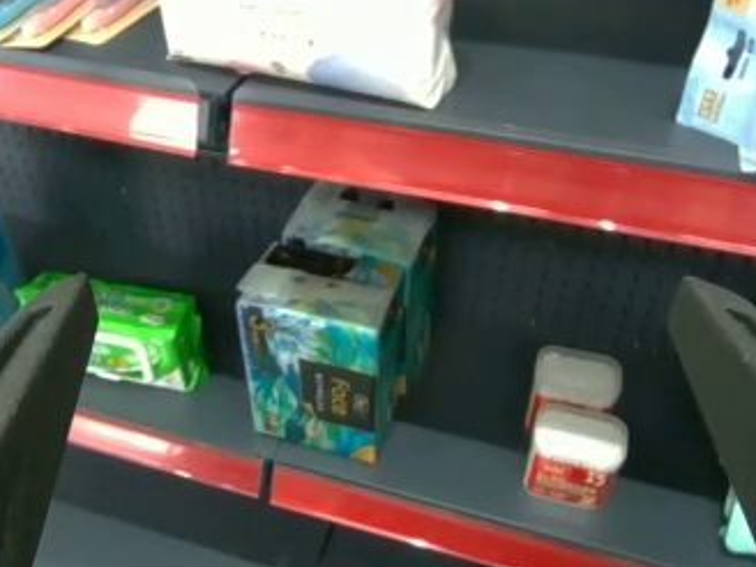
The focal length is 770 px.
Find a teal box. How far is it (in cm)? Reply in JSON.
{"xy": [319, 319], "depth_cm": 63.6}
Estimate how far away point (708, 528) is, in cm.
70.3
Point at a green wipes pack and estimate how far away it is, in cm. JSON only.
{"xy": [150, 328], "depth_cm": 75.1}
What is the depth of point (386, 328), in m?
0.652
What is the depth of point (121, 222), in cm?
87.8
